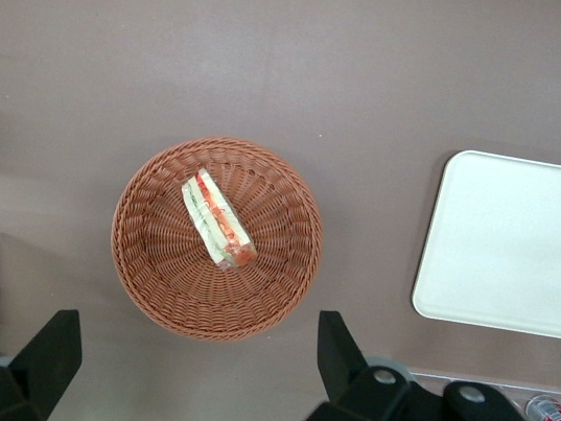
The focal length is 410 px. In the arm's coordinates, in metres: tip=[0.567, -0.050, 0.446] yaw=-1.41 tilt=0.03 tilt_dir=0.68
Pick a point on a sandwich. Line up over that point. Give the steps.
Sandwich: pixel (217, 221)
Spot straight below the gripper: (227, 182)
Gap right in the picture ≈ -0.011 m
Gap up in the picture ≈ -0.040 m
Picture right, in the arm's axes = (cos(yaw), sin(yaw)) = (cos(-1.41), sin(-1.41)) = (0.160, -0.987)
Picture up, in the arm's axes = (-sin(yaw), cos(yaw)) = (0.987, 0.160)
Move = gap right * picture right + gap up * picture up = -0.011 * (0.160, -0.987) + (-0.040) * (0.987, 0.160) = (-0.041, 0.004) m
Goal = tip + move = (0.567, -0.050) + (-0.041, 0.004) = (0.526, -0.046) m
Distance to move = sqrt((-0.041)^2 + 0.004^2) = 0.041 m
Lined up already (within 0.02 m)? 0.041 >= 0.02, so no
